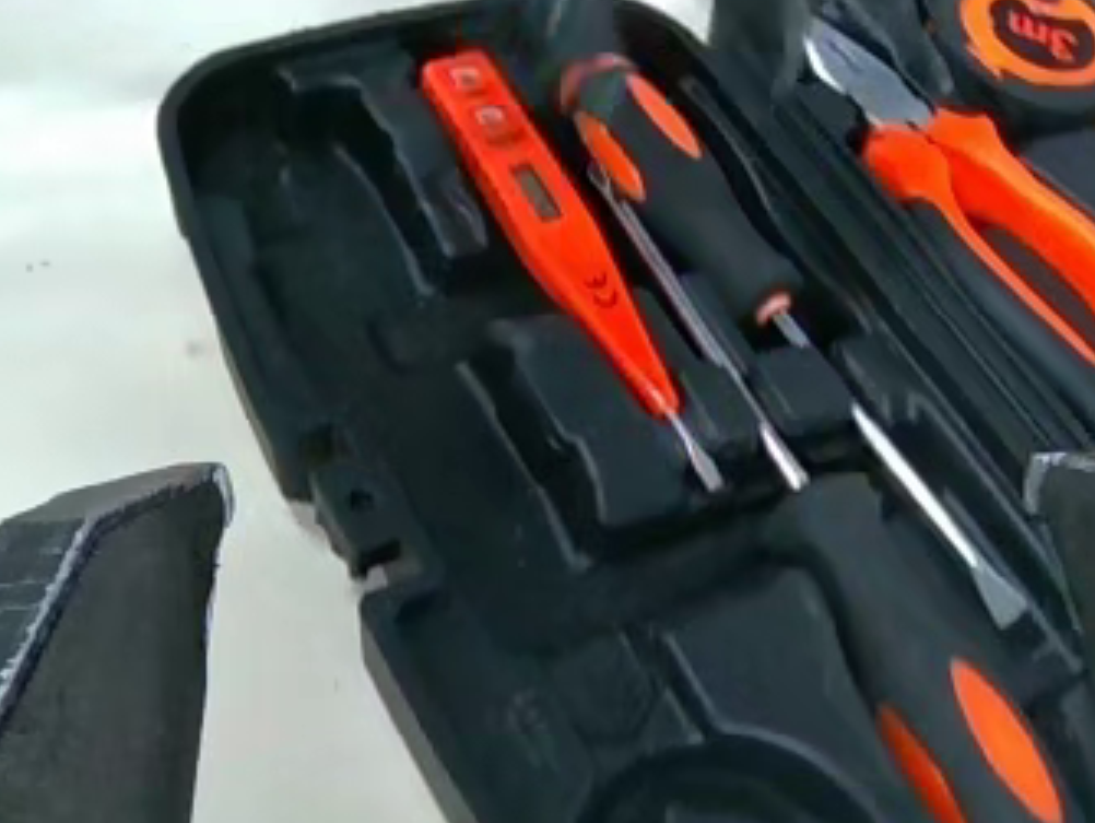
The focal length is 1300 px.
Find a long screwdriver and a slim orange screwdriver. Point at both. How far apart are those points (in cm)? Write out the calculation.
Long screwdriver: pixel (958, 736), depth ≈ 23.3 cm
Slim orange screwdriver: pixel (529, 191), depth ≈ 28.4 cm
Offset in the image plane ≈ 13.4 cm
Depth offset = 28.4 - 23.3 = 5.1 cm
Straight-line distance = sqrt(offset in the image plane^2 + depth offset^2) = sqrt(13.4^2 + 5.1^2) = 14.3 cm
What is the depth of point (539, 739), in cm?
22.2
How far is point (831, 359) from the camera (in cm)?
28.6
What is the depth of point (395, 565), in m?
0.24
